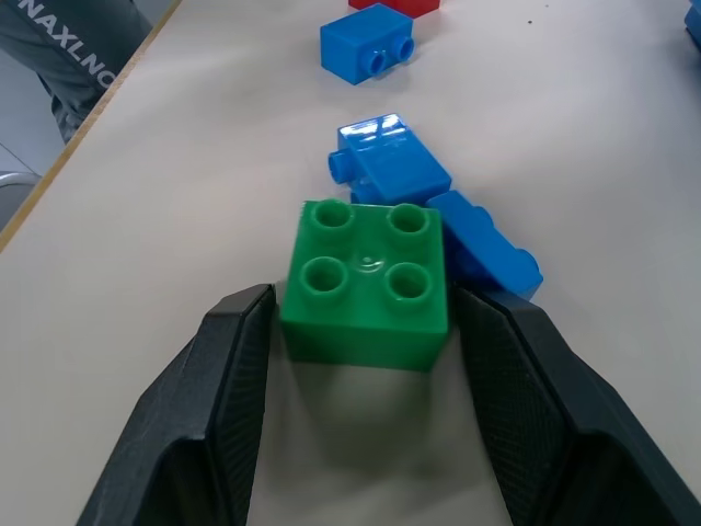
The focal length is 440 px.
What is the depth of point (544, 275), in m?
0.107
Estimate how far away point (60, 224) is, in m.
0.123
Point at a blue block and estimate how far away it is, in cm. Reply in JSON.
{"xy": [368, 41], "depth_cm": 15.5}
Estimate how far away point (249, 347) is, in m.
0.079
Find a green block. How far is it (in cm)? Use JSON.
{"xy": [366, 304], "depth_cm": 8.3}
